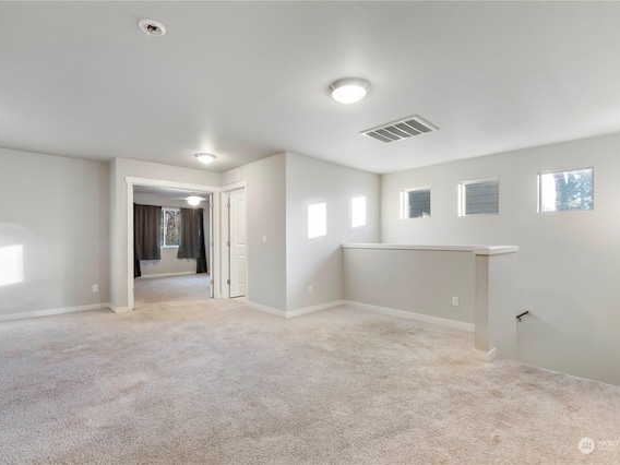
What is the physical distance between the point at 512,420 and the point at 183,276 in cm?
965

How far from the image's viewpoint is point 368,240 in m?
6.29

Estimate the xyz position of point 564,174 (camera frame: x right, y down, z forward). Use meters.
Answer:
(3.63, -0.83, 4.50)

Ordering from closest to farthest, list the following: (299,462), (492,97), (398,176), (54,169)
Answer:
1. (299,462)
2. (492,97)
3. (54,169)
4. (398,176)

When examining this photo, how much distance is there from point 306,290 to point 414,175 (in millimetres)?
3090

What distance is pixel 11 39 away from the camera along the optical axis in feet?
6.77

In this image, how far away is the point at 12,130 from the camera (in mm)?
3785

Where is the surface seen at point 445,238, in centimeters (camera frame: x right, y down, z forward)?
(244, 11, 567)

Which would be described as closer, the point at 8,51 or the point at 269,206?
the point at 8,51

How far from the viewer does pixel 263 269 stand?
518cm

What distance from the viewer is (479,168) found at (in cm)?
521

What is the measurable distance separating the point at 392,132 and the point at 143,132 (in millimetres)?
3057

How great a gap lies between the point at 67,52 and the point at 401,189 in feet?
17.7

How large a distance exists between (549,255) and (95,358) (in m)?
5.77

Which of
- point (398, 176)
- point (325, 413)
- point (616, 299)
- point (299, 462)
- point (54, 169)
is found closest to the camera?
point (299, 462)

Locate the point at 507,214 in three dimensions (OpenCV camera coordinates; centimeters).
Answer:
(307, -28, 493)

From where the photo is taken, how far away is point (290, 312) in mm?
4738

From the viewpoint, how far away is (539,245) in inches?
181

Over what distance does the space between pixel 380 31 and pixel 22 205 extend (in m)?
5.50

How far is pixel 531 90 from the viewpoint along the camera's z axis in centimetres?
282

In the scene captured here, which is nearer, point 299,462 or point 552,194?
point 299,462

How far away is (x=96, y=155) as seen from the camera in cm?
495

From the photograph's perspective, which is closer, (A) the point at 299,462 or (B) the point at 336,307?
(A) the point at 299,462
